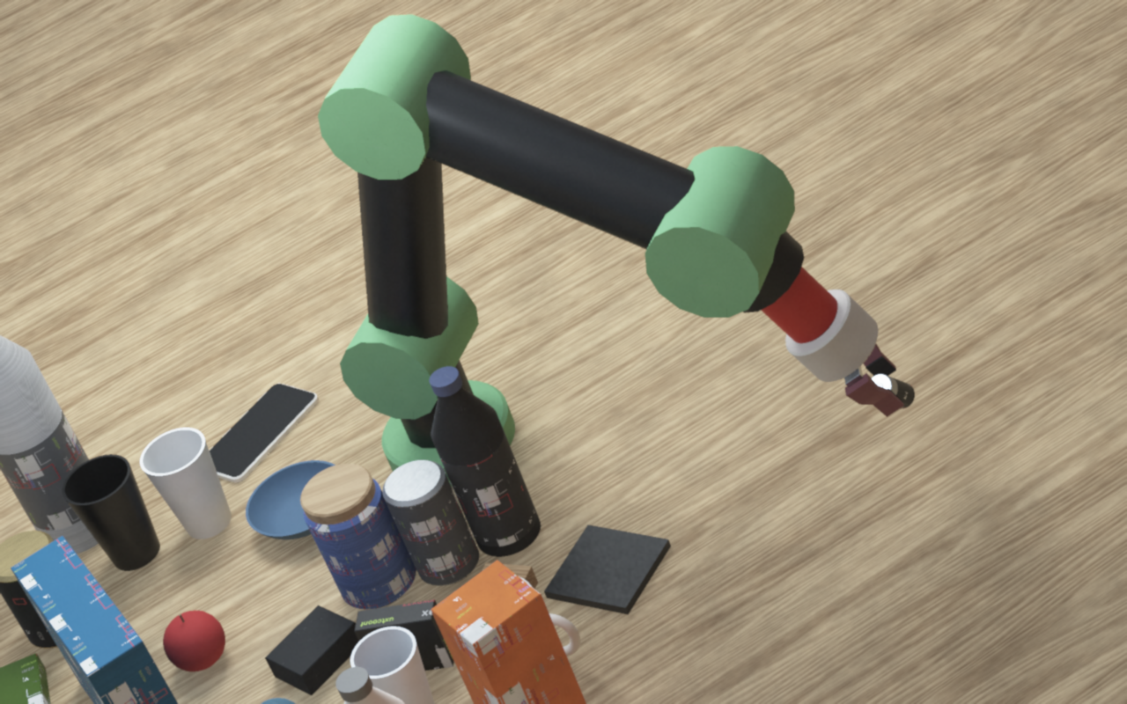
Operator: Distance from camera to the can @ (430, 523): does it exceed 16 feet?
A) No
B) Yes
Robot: A
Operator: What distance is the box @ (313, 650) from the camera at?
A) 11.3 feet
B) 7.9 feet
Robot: B
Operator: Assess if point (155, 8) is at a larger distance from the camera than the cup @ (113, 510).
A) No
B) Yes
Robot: B
